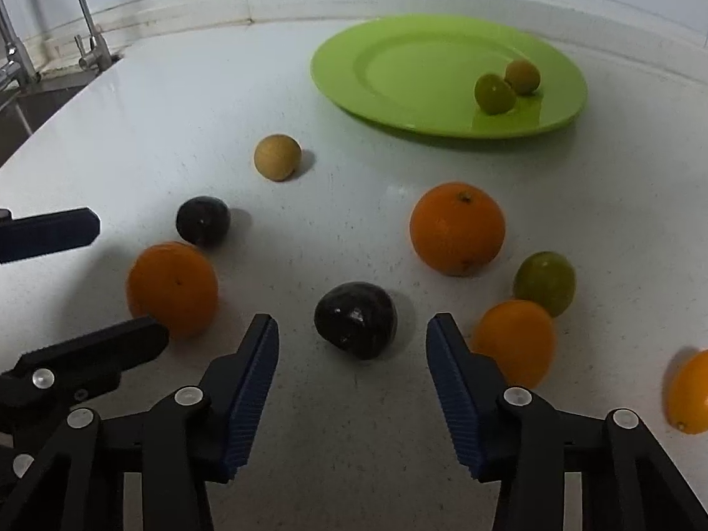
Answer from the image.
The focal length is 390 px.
- Is the dark round fruit seen at (356,319) too wide to fit between gripper fingers that open to 4 centimeters? (Y/N)
- N.
- Looking through the camera, how would the dark round fruit seen at (356,319) have to move, left/right, up/down and forward/back, to end up at the glossy green plate seen at (409,65)? No need to be exact.
- 5 centimeters to the right; 16 centimeters up; 17 centimeters forward.
